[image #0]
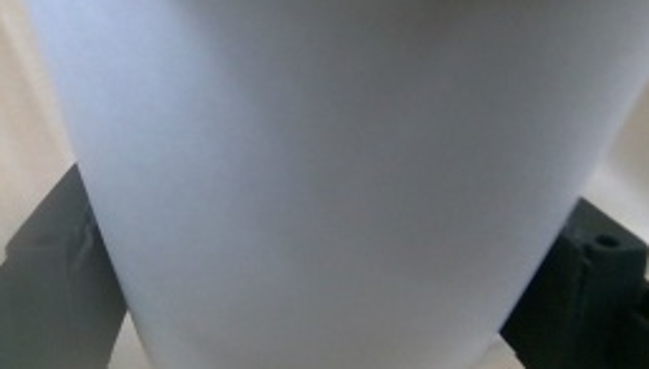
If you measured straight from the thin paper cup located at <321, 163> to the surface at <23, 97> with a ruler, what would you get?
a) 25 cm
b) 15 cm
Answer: b
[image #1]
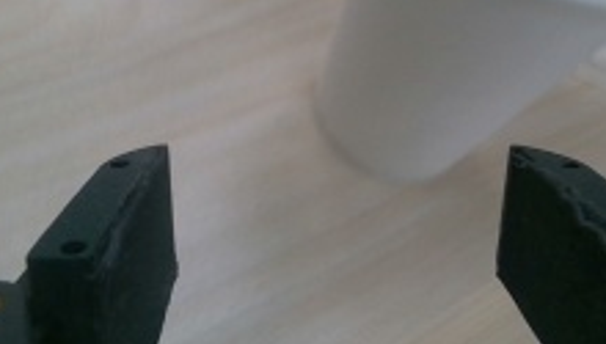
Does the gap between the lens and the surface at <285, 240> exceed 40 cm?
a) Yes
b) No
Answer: b
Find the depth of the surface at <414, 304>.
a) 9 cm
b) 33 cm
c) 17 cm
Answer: c
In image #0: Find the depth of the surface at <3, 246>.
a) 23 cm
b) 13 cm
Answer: b
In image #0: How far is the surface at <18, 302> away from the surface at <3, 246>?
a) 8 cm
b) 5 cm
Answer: a
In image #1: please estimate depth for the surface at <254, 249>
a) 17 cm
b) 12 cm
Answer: a
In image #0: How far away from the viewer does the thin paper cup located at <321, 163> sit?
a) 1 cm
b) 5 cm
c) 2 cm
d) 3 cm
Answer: b
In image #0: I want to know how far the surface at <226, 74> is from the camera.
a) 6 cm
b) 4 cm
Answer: b
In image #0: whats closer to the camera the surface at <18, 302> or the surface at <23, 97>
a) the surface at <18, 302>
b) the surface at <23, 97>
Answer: a
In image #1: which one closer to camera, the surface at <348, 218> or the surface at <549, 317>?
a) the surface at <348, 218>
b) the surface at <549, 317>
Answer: b
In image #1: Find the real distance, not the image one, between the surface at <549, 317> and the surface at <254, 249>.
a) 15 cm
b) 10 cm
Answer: b
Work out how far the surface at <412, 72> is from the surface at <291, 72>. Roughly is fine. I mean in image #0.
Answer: 1 cm.
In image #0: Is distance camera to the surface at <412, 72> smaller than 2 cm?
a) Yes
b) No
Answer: b
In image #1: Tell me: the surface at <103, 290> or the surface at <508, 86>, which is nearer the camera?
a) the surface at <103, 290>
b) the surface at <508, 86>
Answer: a
